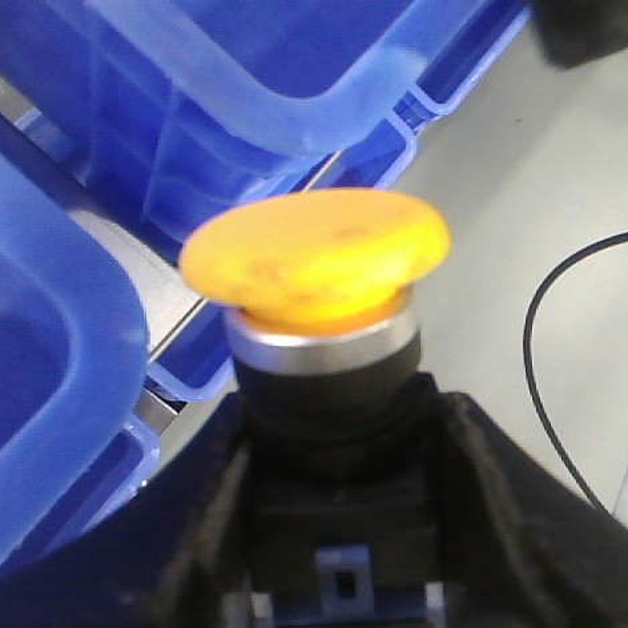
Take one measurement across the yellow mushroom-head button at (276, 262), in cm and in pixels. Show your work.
Physical size ≈ 4.2 cm
Endpoints: (180, 262), (442, 262)
Apparent size = 442 − 180 = 262 px
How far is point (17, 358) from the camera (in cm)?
28.2
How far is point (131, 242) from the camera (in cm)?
29.5
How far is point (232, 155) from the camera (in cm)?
18.2
